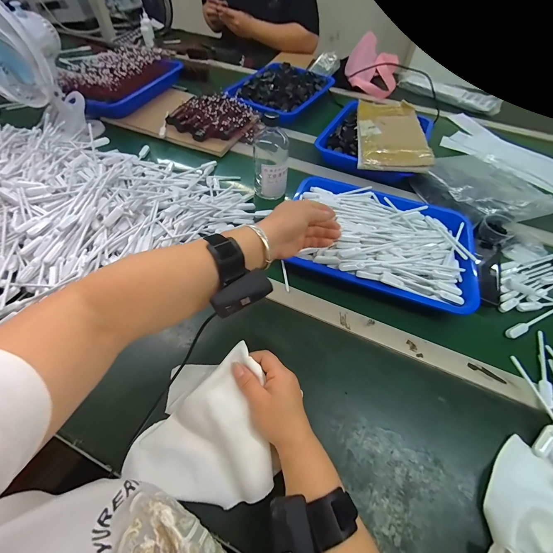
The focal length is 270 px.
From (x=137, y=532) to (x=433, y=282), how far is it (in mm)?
500

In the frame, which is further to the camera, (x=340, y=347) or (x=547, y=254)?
(x=547, y=254)

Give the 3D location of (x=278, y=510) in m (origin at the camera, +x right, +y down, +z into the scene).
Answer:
(0.002, 0.206, 0.236)

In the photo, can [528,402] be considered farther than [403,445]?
Yes

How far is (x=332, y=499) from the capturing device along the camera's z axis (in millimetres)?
259

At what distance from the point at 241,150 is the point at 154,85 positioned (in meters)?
0.374

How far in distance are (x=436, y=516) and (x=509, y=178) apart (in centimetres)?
83.9

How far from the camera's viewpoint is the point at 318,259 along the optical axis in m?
0.474

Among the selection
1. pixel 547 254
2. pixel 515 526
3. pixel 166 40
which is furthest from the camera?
pixel 166 40

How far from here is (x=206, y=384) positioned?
0.321 m

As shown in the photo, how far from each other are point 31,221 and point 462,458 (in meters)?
0.779

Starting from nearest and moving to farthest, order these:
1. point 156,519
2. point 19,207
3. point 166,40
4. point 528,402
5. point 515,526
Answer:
point 156,519
point 515,526
point 528,402
point 19,207
point 166,40

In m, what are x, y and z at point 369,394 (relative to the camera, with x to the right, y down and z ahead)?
(0.133, 0.169, 0.385)

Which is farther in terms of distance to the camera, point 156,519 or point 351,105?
point 351,105

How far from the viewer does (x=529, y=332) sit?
0.456 m

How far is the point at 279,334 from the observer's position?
0.426 m

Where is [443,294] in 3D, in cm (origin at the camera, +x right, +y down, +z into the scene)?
(28.4, 3.1, 45.6)

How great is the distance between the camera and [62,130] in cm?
69.5

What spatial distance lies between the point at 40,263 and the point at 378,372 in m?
0.580

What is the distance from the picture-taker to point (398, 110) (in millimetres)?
772

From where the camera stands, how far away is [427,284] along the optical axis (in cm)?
46.1

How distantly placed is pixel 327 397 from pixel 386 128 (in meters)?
0.705

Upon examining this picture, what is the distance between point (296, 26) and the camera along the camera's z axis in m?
1.211
